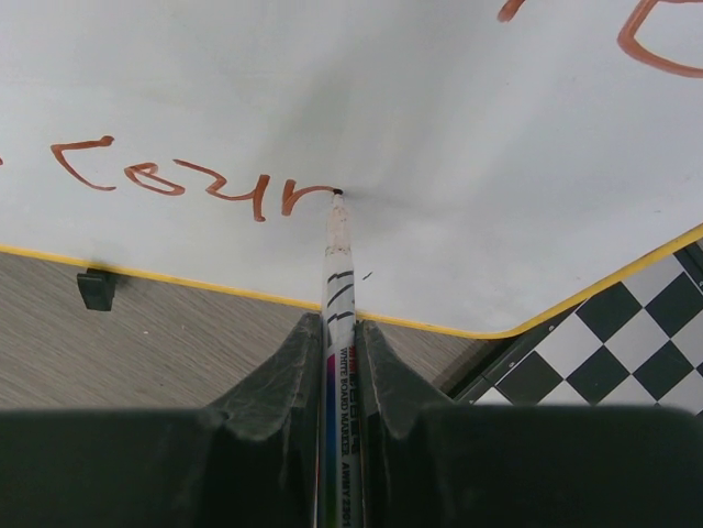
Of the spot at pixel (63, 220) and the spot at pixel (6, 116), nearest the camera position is the spot at pixel (6, 116).
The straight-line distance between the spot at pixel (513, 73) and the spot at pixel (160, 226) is 16.0 centimeters.
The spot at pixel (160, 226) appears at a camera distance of 21.3 centimeters.
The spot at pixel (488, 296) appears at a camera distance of 24.2 centimeters.
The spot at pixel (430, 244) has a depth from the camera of 20.2 centimeters.
